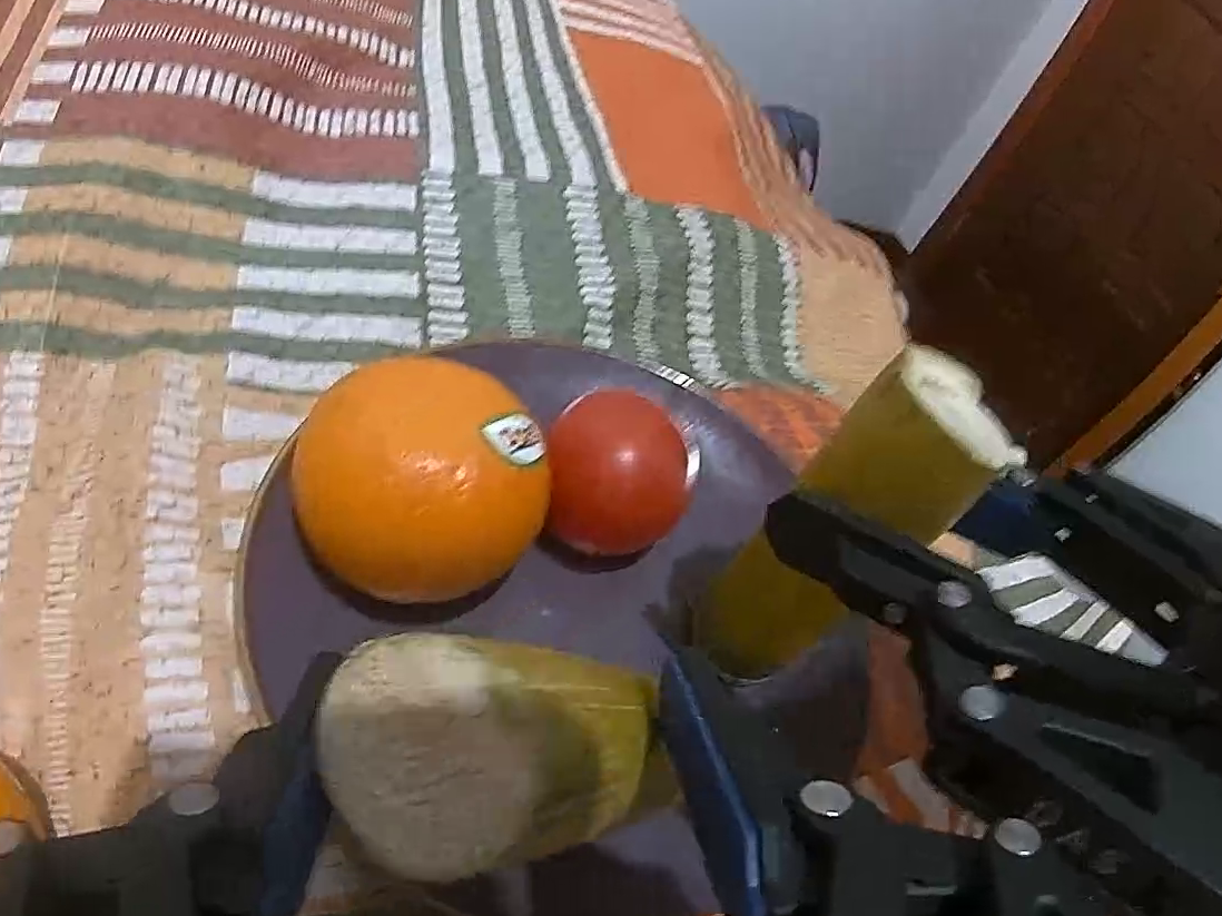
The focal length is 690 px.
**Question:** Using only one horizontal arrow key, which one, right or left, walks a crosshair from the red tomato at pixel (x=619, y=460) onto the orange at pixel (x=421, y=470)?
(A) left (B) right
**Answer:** A

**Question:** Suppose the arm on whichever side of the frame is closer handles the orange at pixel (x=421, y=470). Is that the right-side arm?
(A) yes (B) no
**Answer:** B

